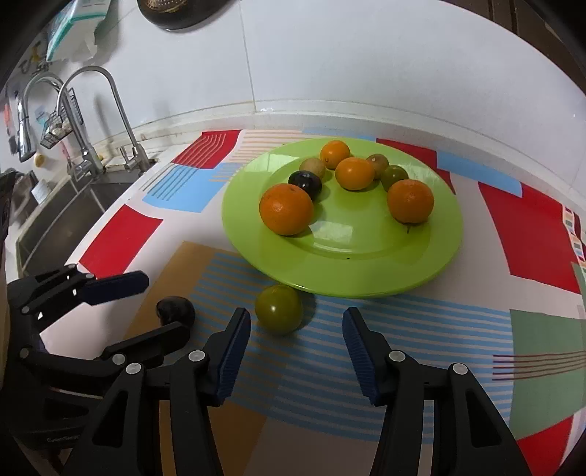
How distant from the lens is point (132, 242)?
0.639 ft

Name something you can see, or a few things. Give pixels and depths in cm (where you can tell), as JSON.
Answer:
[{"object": "green plate", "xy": [341, 271], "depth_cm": 14.2}, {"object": "loose green fruit", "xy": [279, 308], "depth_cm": 11.9}, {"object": "loose dark fruit", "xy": [175, 310], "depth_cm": 12.3}, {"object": "sink", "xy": [69, 215]}]

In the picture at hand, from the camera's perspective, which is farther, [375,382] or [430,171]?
[430,171]

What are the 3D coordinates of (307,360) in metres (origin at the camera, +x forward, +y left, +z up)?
(0.119, -0.006, -0.062)

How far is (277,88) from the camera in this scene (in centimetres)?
26.3

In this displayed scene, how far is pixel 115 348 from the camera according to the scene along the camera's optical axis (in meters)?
0.07

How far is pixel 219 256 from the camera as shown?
0.571 ft

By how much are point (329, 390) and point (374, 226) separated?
0.416 ft

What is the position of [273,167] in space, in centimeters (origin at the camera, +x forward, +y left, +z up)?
(22.8, 2.5, 8.9)

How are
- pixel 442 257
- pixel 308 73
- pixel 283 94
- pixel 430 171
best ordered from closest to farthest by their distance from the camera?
pixel 442 257
pixel 430 171
pixel 308 73
pixel 283 94

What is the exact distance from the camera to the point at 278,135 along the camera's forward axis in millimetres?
289

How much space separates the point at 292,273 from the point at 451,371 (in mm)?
104

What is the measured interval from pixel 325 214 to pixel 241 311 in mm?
113

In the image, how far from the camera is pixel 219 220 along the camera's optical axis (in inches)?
7.97

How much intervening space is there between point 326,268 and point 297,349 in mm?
54

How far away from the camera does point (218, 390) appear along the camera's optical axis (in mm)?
63

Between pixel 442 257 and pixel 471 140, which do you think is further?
pixel 471 140

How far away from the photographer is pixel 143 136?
0.38m
